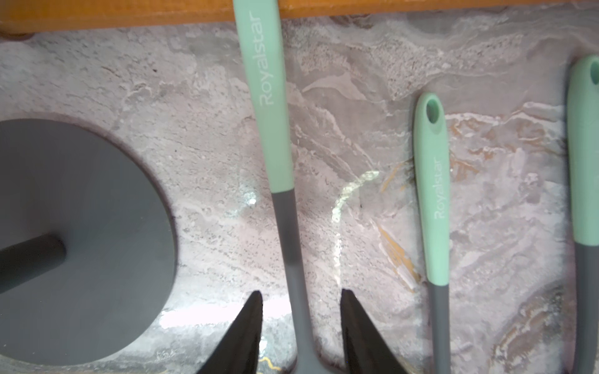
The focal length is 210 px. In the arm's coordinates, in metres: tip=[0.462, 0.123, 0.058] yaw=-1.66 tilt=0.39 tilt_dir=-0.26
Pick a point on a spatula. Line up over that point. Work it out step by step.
Spatula: at (279, 182)
Going straight down, the gripper lands at: (297, 271)
Error right in the image ≈ -0.011 m
Error up in the image ≈ 0.050 m
Image right, in the arm's axes = (cos(yaw), sin(yaw)) = (cos(-1.66), sin(-1.66)) = (-0.089, -0.996)
Image up, in the arm's axes = (-sin(yaw), cos(yaw)) = (0.996, -0.089)
Move = error right * image right + error up * image up = -0.011 * (-0.089, -0.996) + 0.050 * (0.996, -0.089) = (0.051, 0.007) m
Target = tip + move = (0.462, 0.123) + (0.051, 0.007) = (0.513, 0.130) m
Length of the move = sqrt(0.051^2 + 0.007^2) = 0.051 m
Lined up before the move (within 0.02 m)? 0.051 >= 0.02, so no
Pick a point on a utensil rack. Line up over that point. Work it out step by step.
Utensil rack: at (80, 227)
Going straight down, the gripper lands at: (297, 271)
Error right in the image ≈ -0.127 m
Error up in the image ≈ 0.024 m
Image right, in the arm's axes = (cos(yaw), sin(yaw)) = (cos(-1.66), sin(-1.66)) = (-0.089, -0.996)
Image up, in the arm's axes = (-sin(yaw), cos(yaw)) = (0.996, -0.089)
Move = error right * image right + error up * image up = -0.127 * (-0.089, -0.996) + 0.024 * (0.996, -0.089) = (0.035, 0.124) m
Target = tip + move = (0.462, 0.123) + (0.035, 0.124) = (0.497, 0.247) m
Length of the move = sqrt(0.035^2 + 0.124^2) = 0.129 m
Lined up before the move (within 0.02 m)? 0.129 >= 0.02, so no
